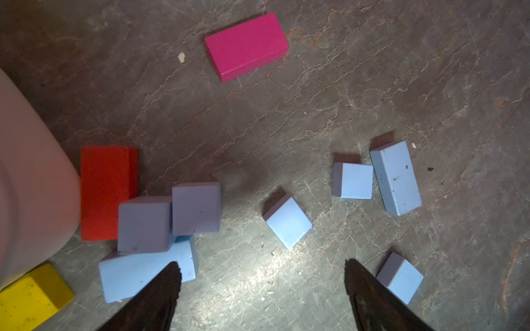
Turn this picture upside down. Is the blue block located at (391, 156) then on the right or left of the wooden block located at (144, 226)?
left

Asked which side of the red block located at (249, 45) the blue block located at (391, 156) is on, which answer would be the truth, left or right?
right

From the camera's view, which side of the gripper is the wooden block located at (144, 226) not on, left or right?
right

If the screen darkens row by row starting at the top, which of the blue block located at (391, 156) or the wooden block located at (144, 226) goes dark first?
the blue block

